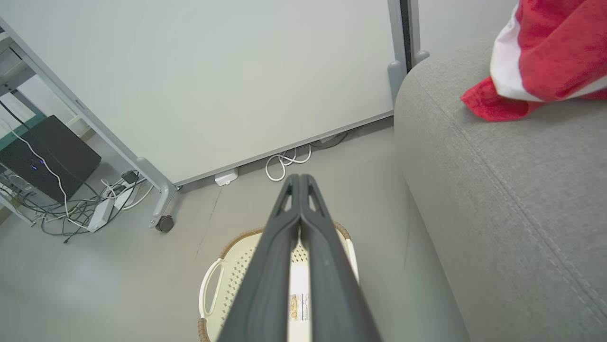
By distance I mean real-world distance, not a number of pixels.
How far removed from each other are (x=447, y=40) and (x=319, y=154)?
526 mm

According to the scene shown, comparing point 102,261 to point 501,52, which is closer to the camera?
point 501,52

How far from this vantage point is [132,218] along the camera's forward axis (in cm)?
105.5

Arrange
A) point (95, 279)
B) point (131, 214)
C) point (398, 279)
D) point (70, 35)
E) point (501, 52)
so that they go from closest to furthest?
1. point (501, 52)
2. point (398, 279)
3. point (70, 35)
4. point (95, 279)
5. point (131, 214)

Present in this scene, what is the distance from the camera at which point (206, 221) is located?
84.6cm

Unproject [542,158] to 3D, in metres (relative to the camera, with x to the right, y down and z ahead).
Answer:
(0.211, -0.009, 0.193)

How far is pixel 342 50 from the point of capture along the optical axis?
0.649 m

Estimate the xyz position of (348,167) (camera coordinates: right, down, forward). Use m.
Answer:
(0.156, -0.006, 0.781)

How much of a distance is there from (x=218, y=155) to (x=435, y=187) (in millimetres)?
764

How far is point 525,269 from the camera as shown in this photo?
6.80 inches

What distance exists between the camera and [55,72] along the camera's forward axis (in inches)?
25.75

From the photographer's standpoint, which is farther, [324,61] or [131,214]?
[131,214]

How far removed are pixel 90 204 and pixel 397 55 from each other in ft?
5.771

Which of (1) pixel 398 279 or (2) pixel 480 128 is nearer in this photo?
(2) pixel 480 128

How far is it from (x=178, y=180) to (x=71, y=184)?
1.272m

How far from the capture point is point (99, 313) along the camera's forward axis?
0.713 metres

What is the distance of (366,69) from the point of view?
26.99 inches

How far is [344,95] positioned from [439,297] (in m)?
0.586

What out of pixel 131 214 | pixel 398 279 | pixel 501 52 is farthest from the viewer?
pixel 131 214

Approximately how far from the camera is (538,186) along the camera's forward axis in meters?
0.185

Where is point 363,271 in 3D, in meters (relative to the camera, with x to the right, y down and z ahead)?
(0.140, 0.234, 0.528)

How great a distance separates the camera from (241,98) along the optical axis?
73.4cm

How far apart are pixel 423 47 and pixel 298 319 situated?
30.54 inches
